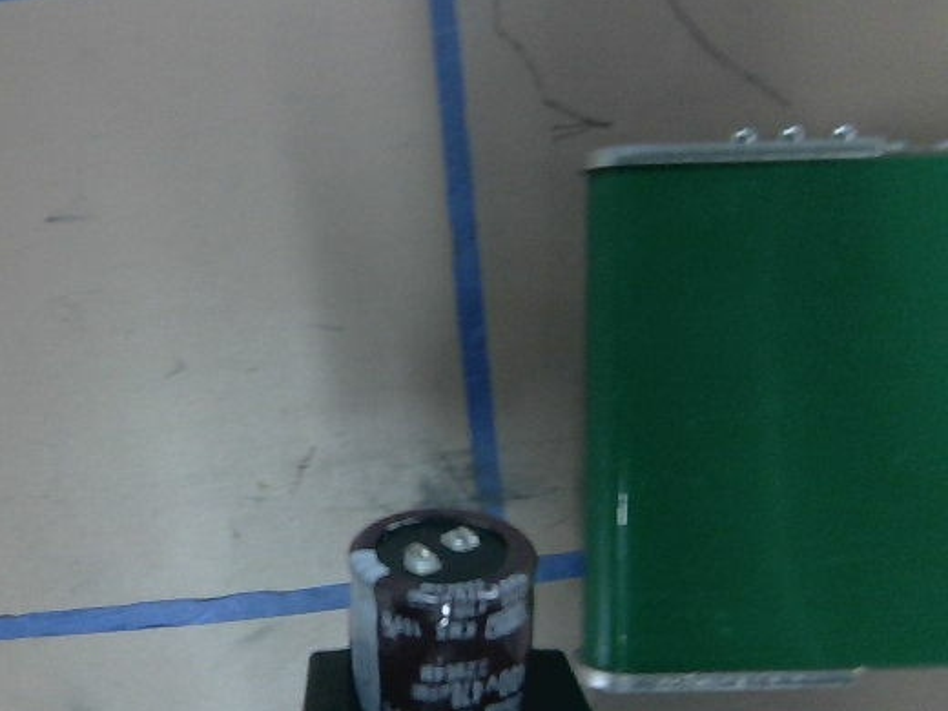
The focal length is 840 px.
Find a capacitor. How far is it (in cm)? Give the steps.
Pixel: (440, 615)
Edges: (354, 672), (525, 672)
Span in pixels = 525 - 354 = 171 px
Real span ≈ 2.9 cm
Distance from the camera = focal length · real span / span in pixels = 840 · 2.9 / 171 = 14.2 cm
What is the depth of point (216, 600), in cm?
32.8
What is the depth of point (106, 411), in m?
0.327
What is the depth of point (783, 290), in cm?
25.1
